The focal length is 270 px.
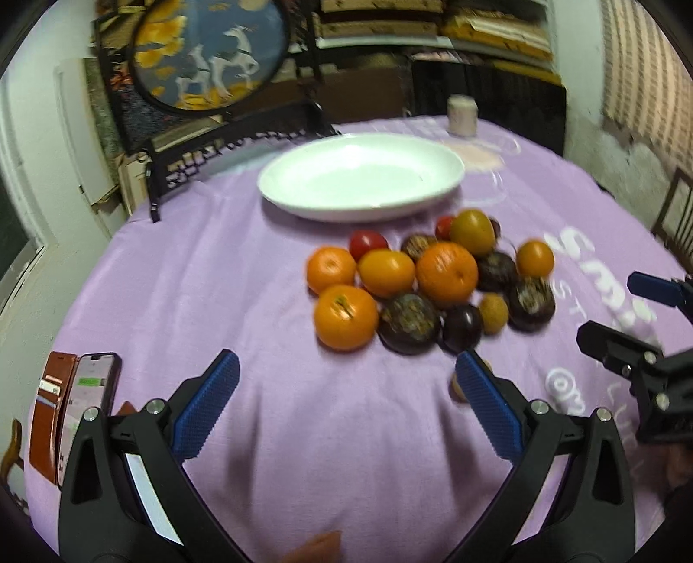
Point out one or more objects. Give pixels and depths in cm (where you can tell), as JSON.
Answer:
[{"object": "black stand", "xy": [208, 56]}, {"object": "phone", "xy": [89, 399]}, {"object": "brown wallet", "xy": [50, 403]}, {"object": "empty white plate", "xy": [362, 176], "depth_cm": 34.0}, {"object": "small can", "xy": [462, 115], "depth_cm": 44.4}]

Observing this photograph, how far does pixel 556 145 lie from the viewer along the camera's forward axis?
103.7cm

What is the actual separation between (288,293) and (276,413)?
0.096 meters

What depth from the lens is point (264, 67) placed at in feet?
1.214

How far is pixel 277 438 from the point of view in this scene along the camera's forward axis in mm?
126

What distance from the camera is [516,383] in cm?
13.2

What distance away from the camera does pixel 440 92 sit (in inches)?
82.37

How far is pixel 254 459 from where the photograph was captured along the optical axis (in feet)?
0.381

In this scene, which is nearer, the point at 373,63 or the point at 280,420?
the point at 280,420

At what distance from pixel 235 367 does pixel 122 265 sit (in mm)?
318

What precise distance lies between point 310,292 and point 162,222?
32.1 centimetres

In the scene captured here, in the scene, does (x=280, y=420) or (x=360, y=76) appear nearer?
(x=280, y=420)

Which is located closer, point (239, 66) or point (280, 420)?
point (280, 420)

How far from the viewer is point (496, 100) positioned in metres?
1.430

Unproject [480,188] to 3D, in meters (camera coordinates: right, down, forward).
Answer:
(0.176, -0.113, 0.304)

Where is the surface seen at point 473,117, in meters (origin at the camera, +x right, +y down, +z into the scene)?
(0.267, -0.332, 0.444)

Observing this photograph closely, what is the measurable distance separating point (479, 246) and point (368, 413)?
13.6 cm

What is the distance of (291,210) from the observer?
24.8 cm
